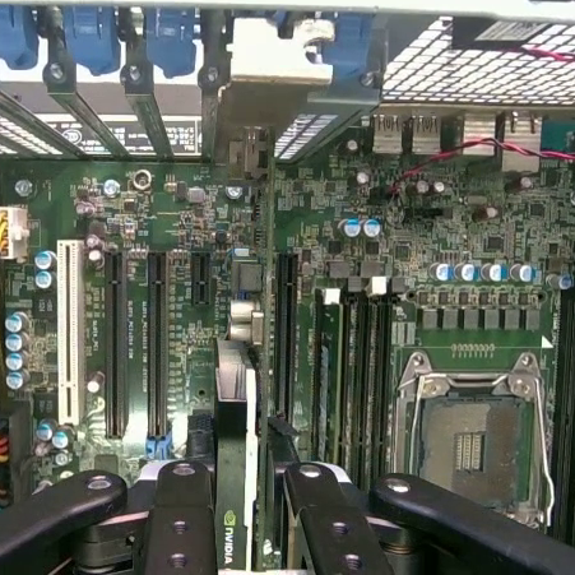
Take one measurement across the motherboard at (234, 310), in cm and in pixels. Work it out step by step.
Physical size ≈ 27.5 cm
Endpoints: (5, 291), (558, 337)
Size in the image = √((558 - 5)² + (337 - 291)²) = 555 px
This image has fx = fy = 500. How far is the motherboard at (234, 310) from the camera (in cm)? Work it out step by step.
Distance = focal length × physical size / size in the image = 500 × 27.5 / 555 = 24.8 cm
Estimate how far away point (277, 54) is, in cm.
11.7
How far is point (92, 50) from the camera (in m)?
0.119
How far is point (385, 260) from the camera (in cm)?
24.5
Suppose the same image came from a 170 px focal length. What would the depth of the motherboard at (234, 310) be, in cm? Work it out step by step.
Distance = focal length × physical size / size in the image = 170 × 27.5 / 555 = 8.4 cm
